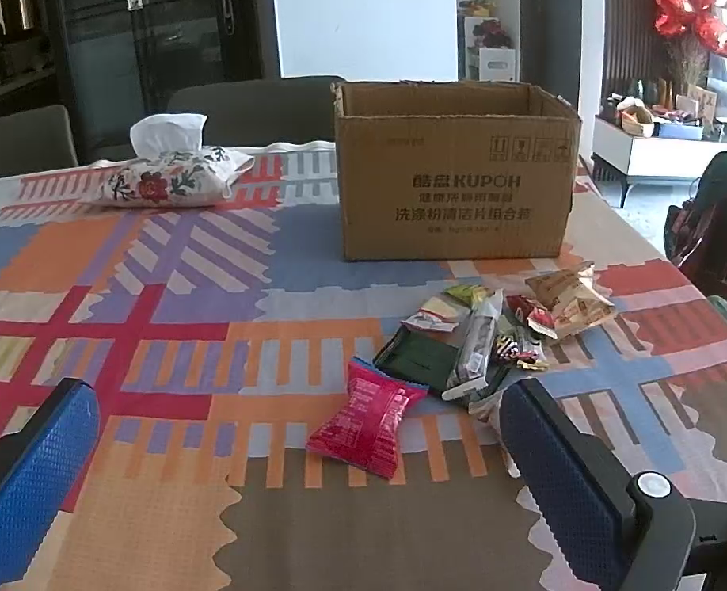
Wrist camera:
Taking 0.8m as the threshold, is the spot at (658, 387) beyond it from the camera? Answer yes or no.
no

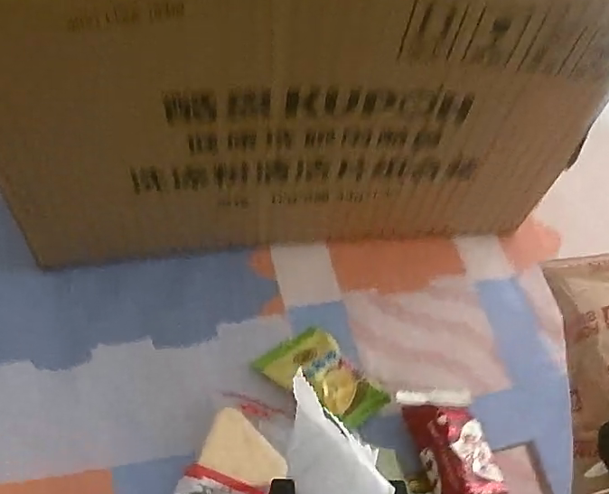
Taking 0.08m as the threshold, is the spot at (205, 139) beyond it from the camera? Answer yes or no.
yes

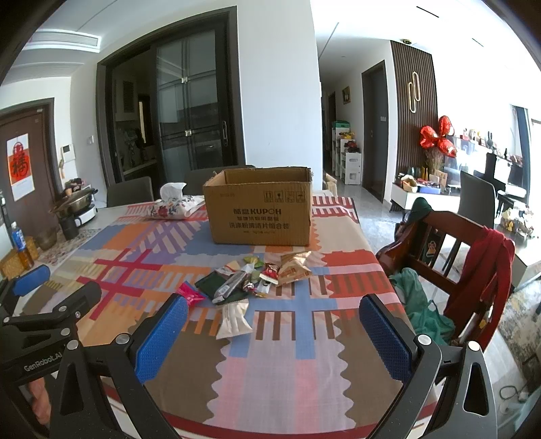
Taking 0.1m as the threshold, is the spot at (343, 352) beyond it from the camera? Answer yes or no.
yes

